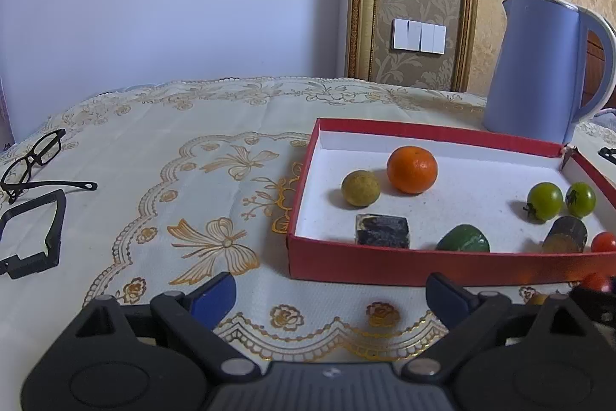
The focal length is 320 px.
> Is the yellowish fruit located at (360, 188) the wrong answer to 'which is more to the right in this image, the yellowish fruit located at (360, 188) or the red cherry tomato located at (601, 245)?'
Yes
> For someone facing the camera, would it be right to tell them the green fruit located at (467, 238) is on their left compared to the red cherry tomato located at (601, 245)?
No
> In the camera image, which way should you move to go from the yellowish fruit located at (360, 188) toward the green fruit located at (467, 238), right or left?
Right
